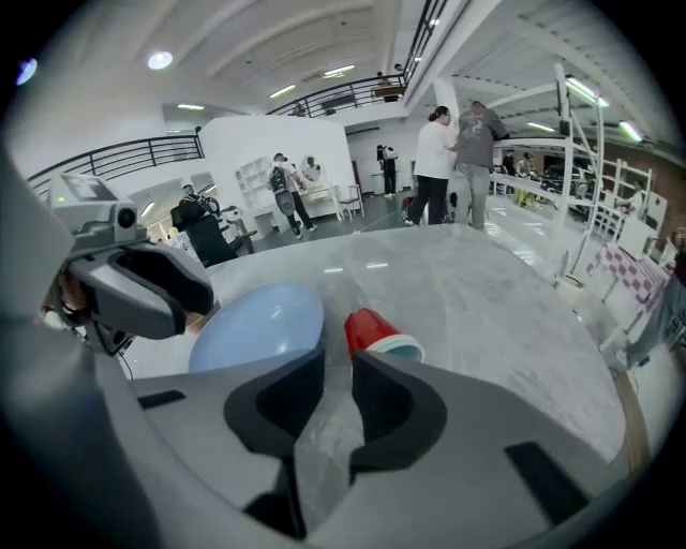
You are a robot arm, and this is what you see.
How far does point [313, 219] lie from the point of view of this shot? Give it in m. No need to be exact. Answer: Around 3.9 m
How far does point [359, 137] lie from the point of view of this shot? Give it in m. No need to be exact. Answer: Around 4.3 m
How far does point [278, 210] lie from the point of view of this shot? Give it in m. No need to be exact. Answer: Around 3.6 m
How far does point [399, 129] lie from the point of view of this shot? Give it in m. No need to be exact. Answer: Around 4.0 m
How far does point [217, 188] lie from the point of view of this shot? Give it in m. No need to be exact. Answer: Around 3.5 m
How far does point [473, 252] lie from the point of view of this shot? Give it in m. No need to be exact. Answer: Around 0.3 m
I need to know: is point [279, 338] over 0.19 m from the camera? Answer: Yep
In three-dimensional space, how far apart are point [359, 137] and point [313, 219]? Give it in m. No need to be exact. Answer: Around 3.3 m
